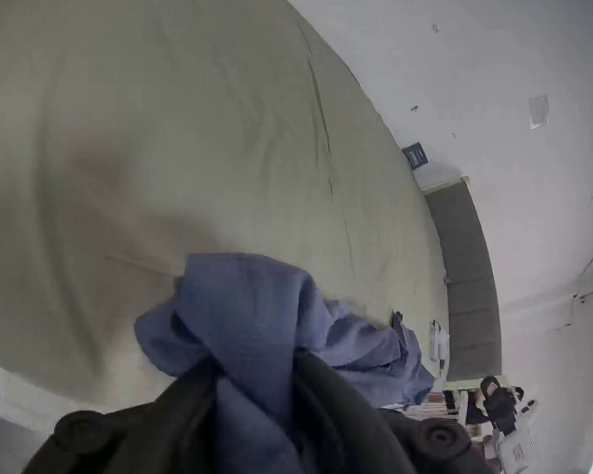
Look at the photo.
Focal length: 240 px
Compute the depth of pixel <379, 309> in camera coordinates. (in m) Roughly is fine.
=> Roughly 0.41 meters.
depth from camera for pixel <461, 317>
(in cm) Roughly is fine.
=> Roughly 97 centimeters.
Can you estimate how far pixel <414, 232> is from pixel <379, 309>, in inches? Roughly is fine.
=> Roughly 21 inches.
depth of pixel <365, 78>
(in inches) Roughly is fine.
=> Roughly 38 inches.
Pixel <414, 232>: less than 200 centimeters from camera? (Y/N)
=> Y.
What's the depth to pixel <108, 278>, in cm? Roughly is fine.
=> Roughly 11 centimeters.
